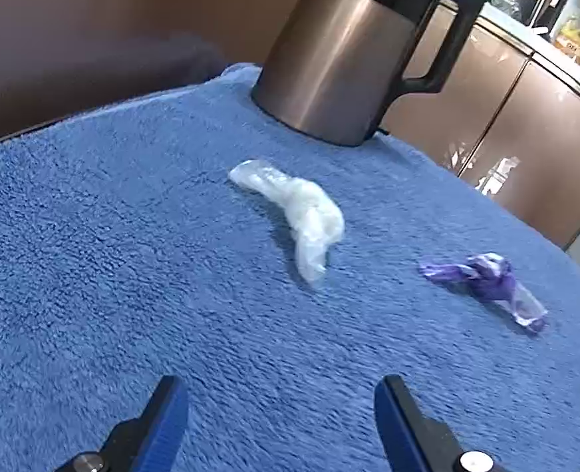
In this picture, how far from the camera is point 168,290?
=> Approximately 19.3cm.
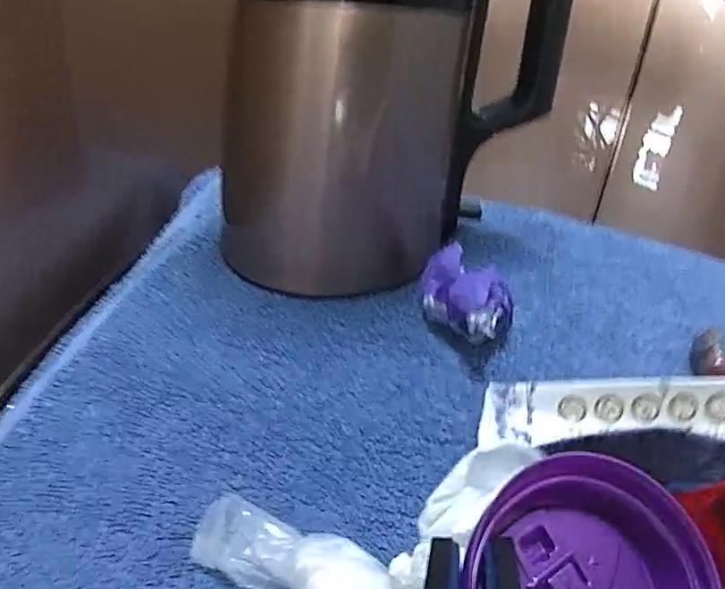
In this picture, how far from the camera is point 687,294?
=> Approximately 34.3cm.
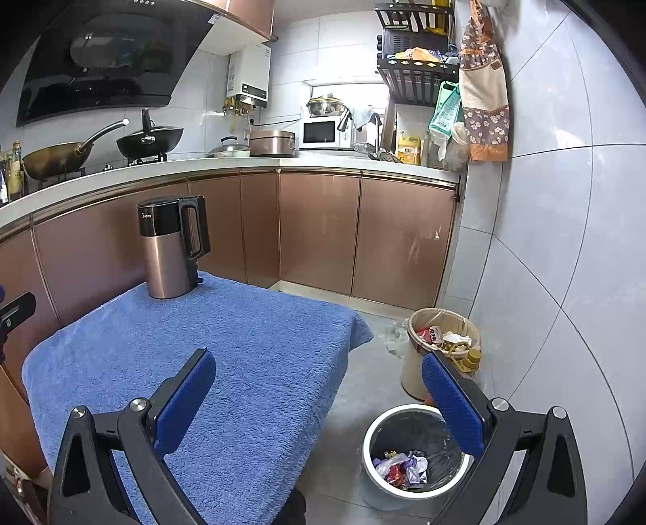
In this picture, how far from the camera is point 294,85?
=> Approximately 145.7cm.
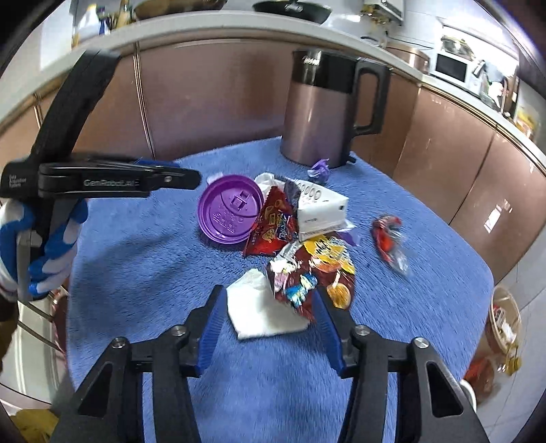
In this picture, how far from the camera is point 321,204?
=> Approximately 18.3cm.
